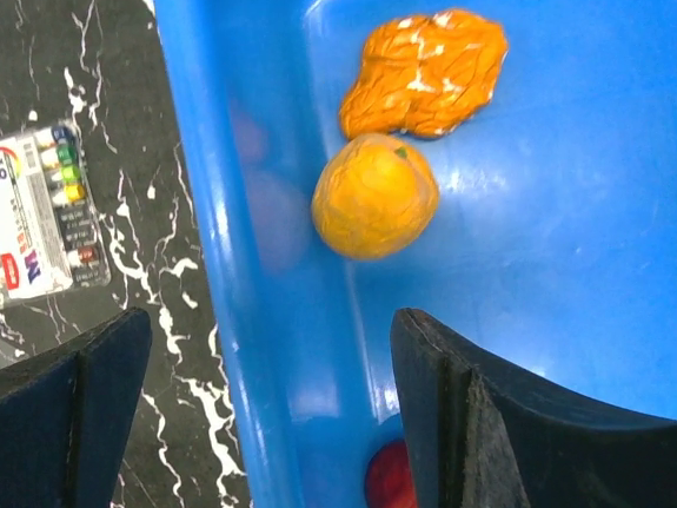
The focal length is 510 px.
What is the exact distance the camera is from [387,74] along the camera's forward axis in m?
0.258

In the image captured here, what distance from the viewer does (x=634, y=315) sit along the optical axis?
273 mm

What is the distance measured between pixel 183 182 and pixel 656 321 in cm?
26.5

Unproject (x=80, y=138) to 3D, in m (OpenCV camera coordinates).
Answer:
(-0.155, -0.070, 0.295)

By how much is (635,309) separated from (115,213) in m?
0.291

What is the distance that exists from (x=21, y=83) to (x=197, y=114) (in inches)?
8.17

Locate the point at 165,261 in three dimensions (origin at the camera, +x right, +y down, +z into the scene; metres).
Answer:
(-0.103, 0.004, 0.296)

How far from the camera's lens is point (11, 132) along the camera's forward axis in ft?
0.977

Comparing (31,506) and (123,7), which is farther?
(123,7)

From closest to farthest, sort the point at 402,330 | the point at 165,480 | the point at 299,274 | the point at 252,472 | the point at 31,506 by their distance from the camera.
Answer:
1. the point at 31,506
2. the point at 402,330
3. the point at 252,472
4. the point at 299,274
5. the point at 165,480

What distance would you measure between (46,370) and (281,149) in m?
0.178

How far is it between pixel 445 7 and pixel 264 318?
19.5 cm

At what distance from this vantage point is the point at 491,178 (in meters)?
0.274

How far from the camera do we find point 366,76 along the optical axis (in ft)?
0.861

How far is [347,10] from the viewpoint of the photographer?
27.4 centimetres

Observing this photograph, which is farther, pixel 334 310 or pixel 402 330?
pixel 334 310

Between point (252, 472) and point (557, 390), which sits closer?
point (557, 390)

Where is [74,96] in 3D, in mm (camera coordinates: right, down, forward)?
(-158, -95, 293)

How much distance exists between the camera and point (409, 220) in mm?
229

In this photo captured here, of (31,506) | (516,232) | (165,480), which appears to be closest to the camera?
(31,506)

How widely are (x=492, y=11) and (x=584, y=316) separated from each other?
165mm

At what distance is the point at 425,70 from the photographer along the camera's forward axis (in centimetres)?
25.5

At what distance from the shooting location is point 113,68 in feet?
0.952
